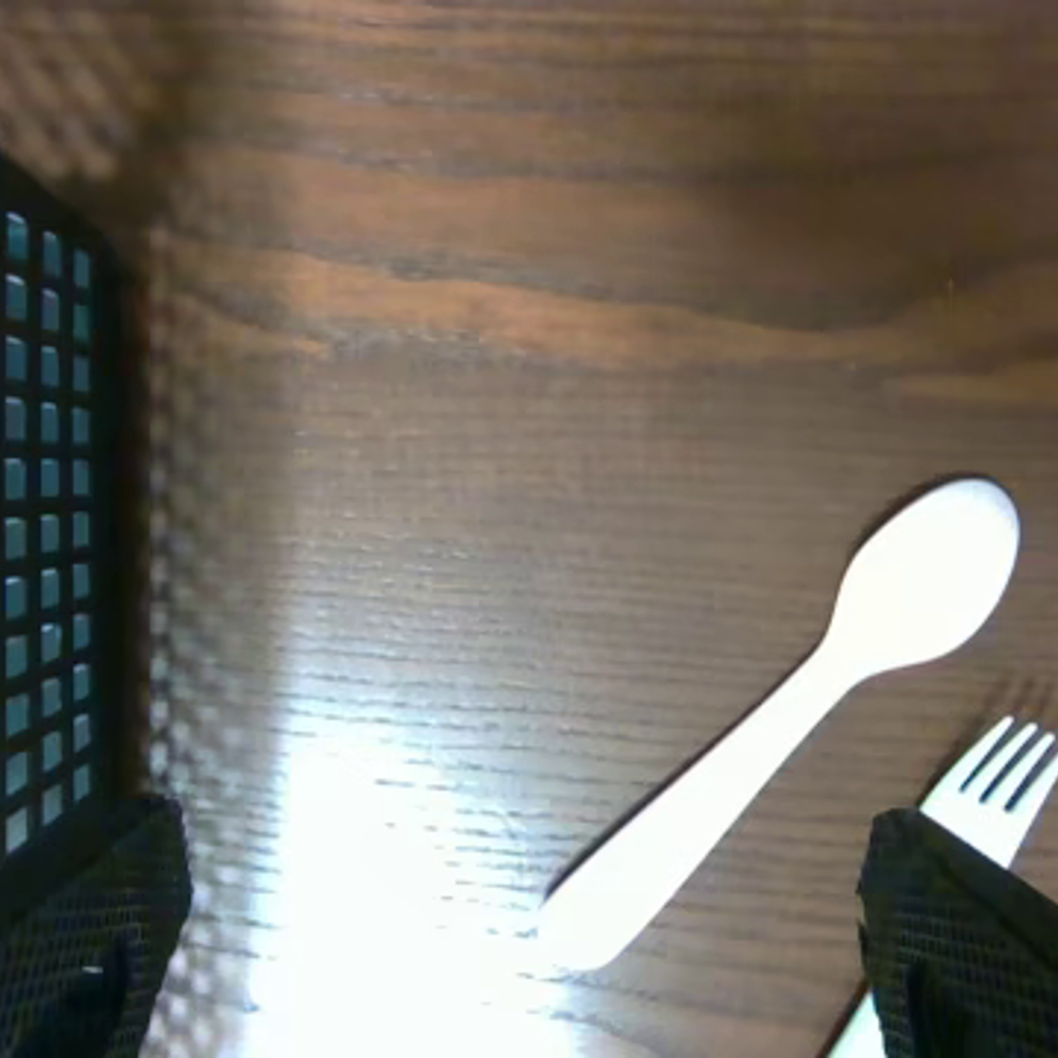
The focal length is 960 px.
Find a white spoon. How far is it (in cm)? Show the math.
Pixel: (927, 574)
Edge pixels: (539, 930), (1013, 503)
Size in pixels = √((1013 − 539)² + (930 − 503)²) = 638 px
True size ≈ 16.0 cm
Distance = focal length × true size / size in pixels = 960 × 16.0 / 638 = 24.1 cm
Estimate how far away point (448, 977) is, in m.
0.249
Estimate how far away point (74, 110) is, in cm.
24.4
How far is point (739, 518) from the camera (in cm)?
23.8
